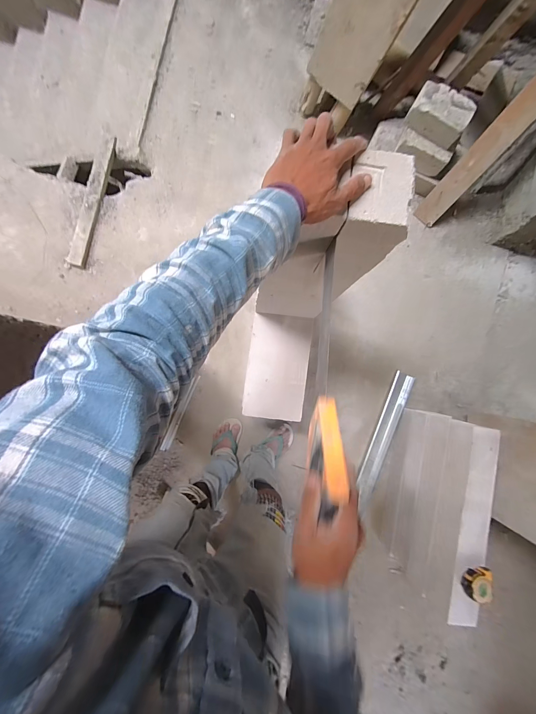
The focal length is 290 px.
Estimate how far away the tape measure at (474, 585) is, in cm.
86.2
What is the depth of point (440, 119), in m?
1.02
